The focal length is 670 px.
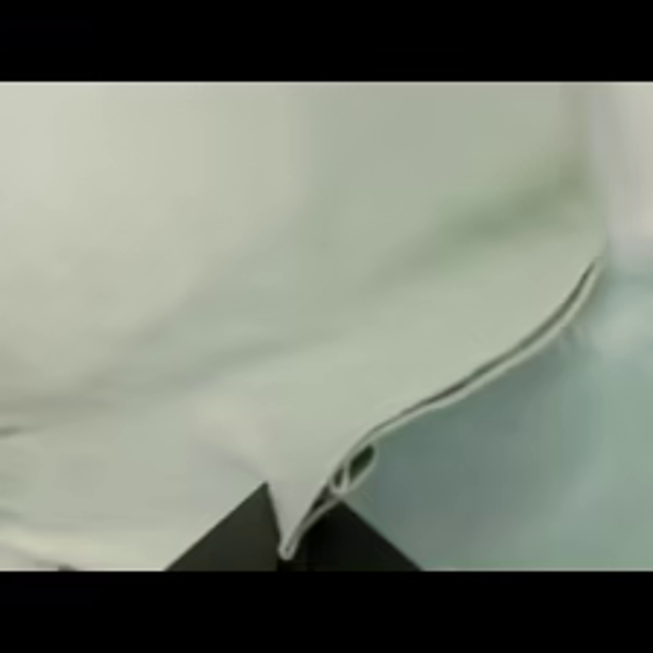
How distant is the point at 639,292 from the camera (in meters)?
0.222

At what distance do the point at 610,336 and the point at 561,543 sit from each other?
0.271 feet

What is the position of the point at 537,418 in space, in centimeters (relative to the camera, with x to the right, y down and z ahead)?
(9.6, 2.1, 25.2)

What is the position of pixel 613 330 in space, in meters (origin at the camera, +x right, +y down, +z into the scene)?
(0.114, -0.011, 0.232)

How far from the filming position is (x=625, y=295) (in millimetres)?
226

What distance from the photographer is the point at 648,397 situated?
8.93 inches

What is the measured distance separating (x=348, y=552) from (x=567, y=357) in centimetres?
14.4

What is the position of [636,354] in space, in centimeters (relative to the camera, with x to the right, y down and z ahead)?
(12.0, -0.3, 22.8)

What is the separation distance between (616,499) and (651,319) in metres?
0.067

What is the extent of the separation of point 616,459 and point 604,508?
0.020 meters

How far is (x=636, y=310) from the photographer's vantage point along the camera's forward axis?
22.5 centimetres

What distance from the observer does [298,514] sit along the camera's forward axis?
0.569 ft

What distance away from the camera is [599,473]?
24.4cm

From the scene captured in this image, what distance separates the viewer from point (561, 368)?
24.5 cm

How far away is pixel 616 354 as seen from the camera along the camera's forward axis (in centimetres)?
23.2

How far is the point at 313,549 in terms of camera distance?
6.08 inches
